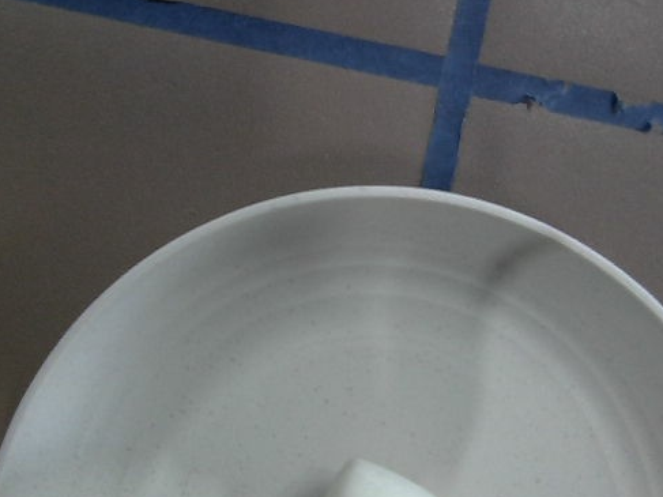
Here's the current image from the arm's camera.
1. Give the depth of the spot at [647, 173] relative to the camera.
Somewhere near 19.0 cm.
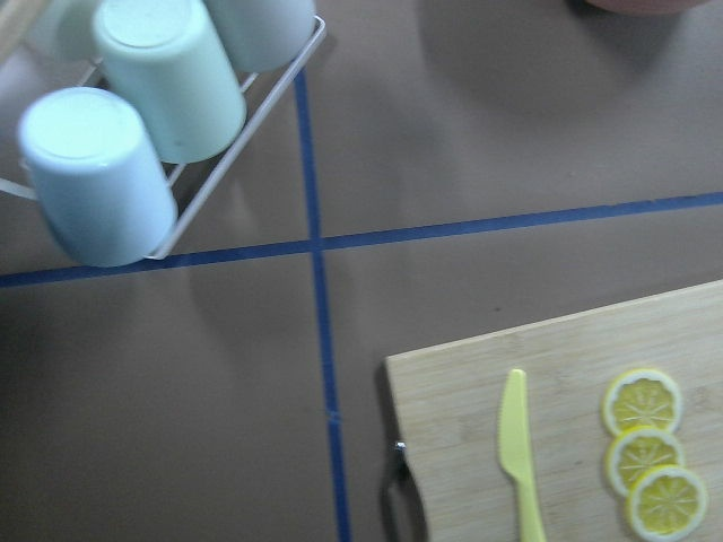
2. Give the depth of the spot at [555, 132] relative to the camera.
Somewhere near 41.7 cm.
